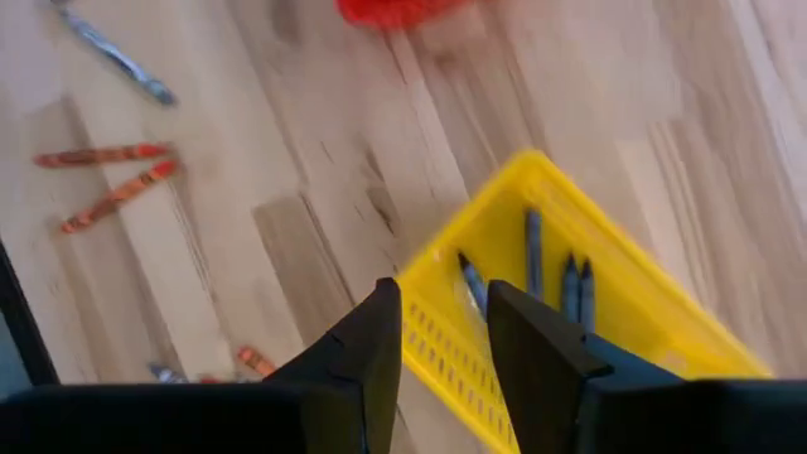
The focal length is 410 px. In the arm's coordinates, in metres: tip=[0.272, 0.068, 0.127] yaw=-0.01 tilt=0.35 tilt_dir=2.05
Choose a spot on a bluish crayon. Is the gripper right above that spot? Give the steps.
Bluish crayon: at (472, 276)
Where the gripper would land: (469, 248)
Gap right in the picture ≈ 0.002 m
Gap up in the picture ≈ -0.016 m
Picture right, in the arm's axes = (cos(yaw), sin(yaw)) = (cos(-0.01), sin(-0.01)) = (1.000, -0.010)
Picture up, in the arm's axes = (-sin(yaw), cos(yaw)) = (0.010, 1.000)
Move = gap right * picture right + gap up * picture up = 0.002 * (1.000, -0.010) + (-0.016) * (0.010, 1.000) = (0.002, -0.016) m
New position = tip + move = (0.272, 0.068) + (0.002, -0.016) = (0.274, 0.052) m
Distance to move = sqrt(0.002^2 + (-0.016)^2) = 0.016 m
Lined up (within 0.02 m)? 0.016 < 0.02, so yes
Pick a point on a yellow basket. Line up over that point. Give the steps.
Yellow basket: at (653, 322)
Where the gripper would land: (469, 248)
Gap right in the picture ≈ 0.105 m
Gap up in the picture ≈ -0.040 m
Picture right, in the arm's axes = (cos(yaw), sin(yaw)) = (cos(-0.01), sin(-0.01)) = (1.000, -0.010)
Picture up, in the arm's axes = (-sin(yaw), cos(yaw)) = (0.010, 1.000)
Move = gap right * picture right + gap up * picture up = 0.105 * (1.000, -0.010) + (-0.040) * (0.010, 1.000) = (0.105, -0.041) m
New position = tip + move = (0.272, 0.068) + (0.105, -0.041) = (0.377, 0.027) m
Distance to move = sqrt(0.105^2 + (-0.041)^2) = 0.113 m
Lined up already (within 0.02 m)? 0.113 >= 0.02, so no
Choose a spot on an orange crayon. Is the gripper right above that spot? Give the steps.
Orange crayon: at (124, 193)
Where the gripper would land: (469, 248)
Gap right in the picture ≈ -0.226 m
Gap up in the picture ≈ 0.034 m
Picture right, in the arm's axes = (cos(yaw), sin(yaw)) = (cos(-0.01), sin(-0.01)) = (1.000, -0.010)
Picture up, in the arm's axes = (-sin(yaw), cos(yaw)) = (0.010, 1.000)
Move = gap right * picture right + gap up * picture up = -0.226 * (1.000, -0.010) + 0.034 * (0.010, 1.000) = (-0.226, 0.036) m
New position = tip + move = (0.272, 0.068) + (-0.226, 0.036) = (0.046, 0.104) m
Distance to move = sqrt((-0.226)^2 + 0.036^2) = 0.229 m
Lined up (within 0.02 m)? 0.229 >= 0.02, so no
